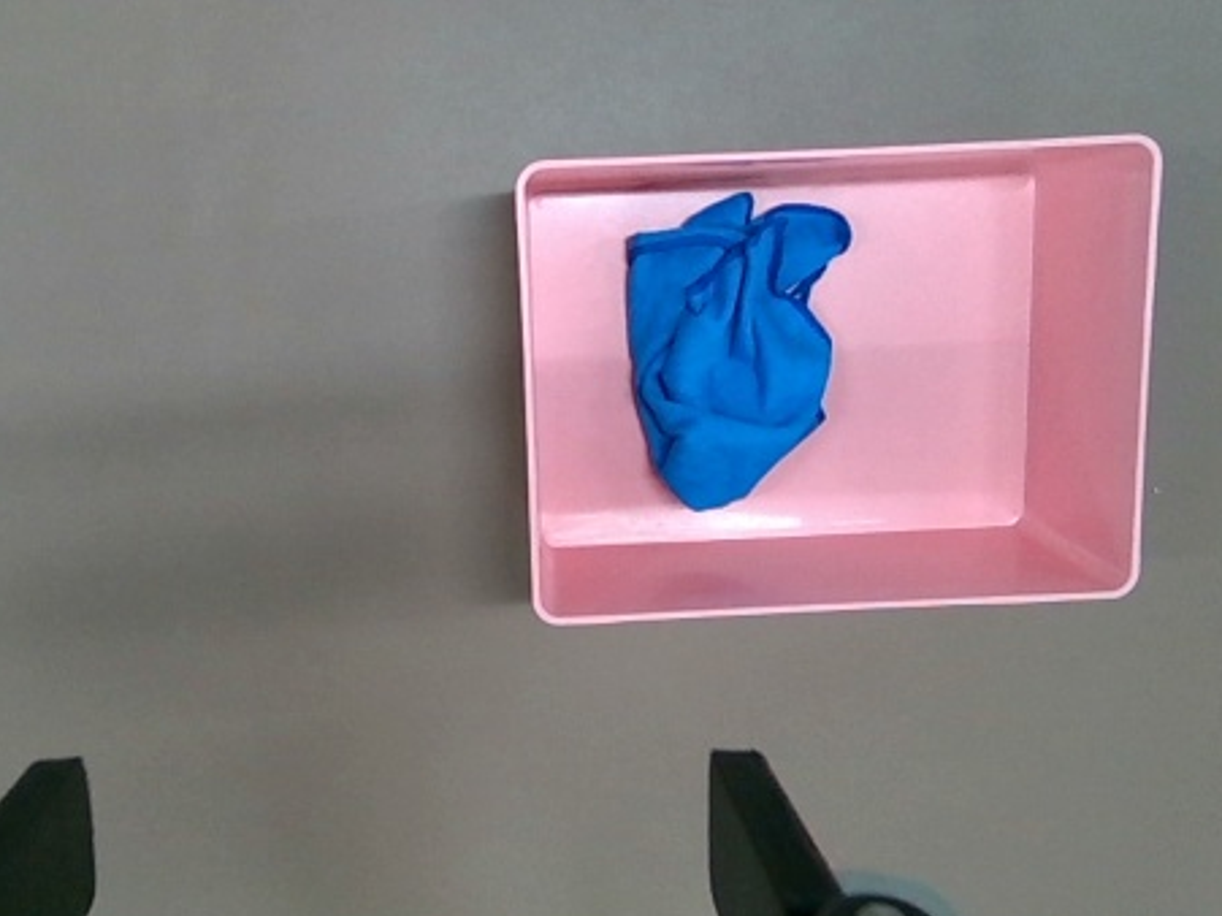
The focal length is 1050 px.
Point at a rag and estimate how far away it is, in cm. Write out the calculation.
Location: (730, 353)
Edges: (701, 511), (745, 194)
Size in pixels = √((745 − 701)² + (511 − 194)²) = 320 px
Real size ≈ 18.7 cm
Distance from the camera = focal length × real size / size in pixels = 1050 × 18.7 / 320 = 61.4 cm
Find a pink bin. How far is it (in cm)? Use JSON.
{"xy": [816, 602], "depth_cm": 56.4}
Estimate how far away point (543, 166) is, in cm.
51.3
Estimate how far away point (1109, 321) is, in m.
0.557
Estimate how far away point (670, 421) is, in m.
0.608
